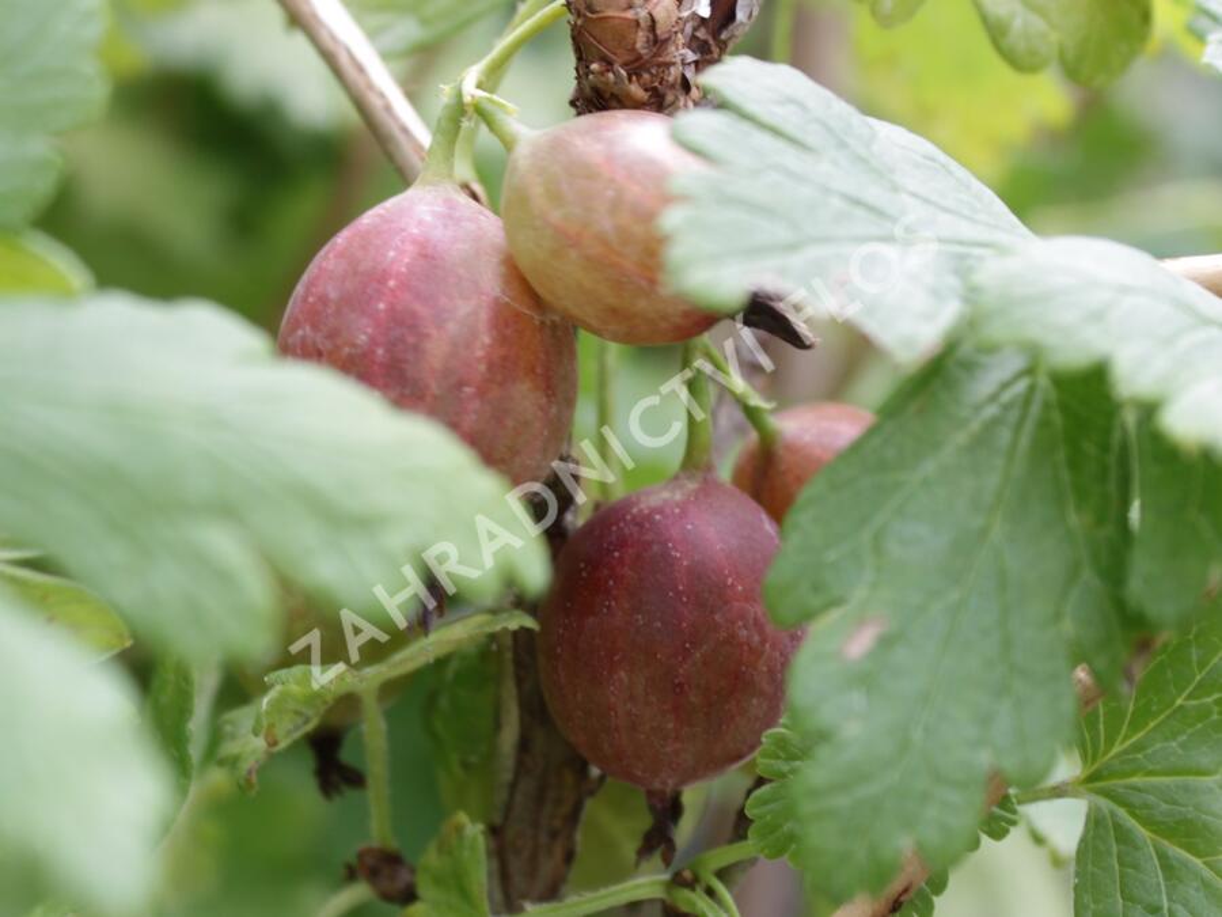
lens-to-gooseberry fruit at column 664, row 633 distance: 194 millimeters
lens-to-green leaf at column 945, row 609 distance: 166 millimeters
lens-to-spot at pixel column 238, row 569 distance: 147 millimeters
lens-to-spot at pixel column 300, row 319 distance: 181 millimeters
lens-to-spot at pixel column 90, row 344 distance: 149 millimeters
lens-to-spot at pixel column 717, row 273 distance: 161 millimeters
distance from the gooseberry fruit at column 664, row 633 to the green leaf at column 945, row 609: 33 millimeters
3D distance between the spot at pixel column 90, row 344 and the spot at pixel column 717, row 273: 40 millimeters
